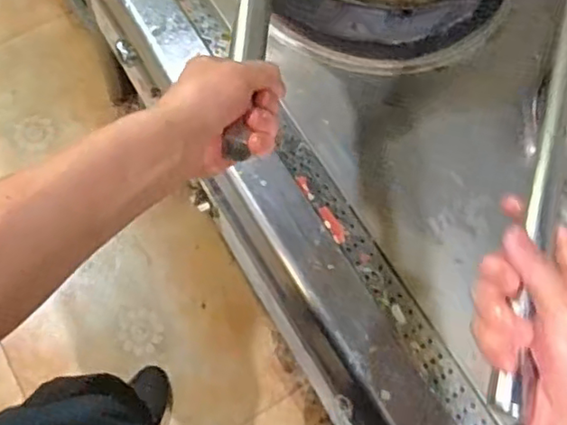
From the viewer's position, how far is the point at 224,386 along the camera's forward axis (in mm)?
1475

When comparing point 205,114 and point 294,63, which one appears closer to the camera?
point 205,114

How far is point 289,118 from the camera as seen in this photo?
829 millimetres

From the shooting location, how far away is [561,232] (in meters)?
0.450

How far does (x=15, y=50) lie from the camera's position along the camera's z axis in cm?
158.2

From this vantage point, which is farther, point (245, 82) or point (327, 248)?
point (327, 248)

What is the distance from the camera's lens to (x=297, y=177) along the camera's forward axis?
802mm

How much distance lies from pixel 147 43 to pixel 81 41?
3.277ft

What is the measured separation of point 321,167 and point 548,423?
481 millimetres

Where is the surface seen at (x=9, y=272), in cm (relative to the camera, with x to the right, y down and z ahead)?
(-16.7, 3.6, 35.2)

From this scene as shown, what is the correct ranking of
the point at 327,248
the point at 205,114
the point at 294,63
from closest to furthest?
the point at 205,114
the point at 327,248
the point at 294,63

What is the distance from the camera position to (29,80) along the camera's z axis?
162.9cm

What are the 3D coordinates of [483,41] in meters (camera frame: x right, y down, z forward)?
(0.291, -0.259, 0.924)

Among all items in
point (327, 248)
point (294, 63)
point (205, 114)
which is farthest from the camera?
point (294, 63)

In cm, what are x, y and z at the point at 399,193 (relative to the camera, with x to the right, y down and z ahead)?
(14.8, -2.9, 83.1)

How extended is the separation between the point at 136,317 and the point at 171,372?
0.503ft

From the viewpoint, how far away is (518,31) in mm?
910

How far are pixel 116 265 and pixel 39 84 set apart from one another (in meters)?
0.610

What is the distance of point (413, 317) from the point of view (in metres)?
0.790

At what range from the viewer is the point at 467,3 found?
2.718 feet

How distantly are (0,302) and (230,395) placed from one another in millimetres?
1186

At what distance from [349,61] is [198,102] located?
0.515m
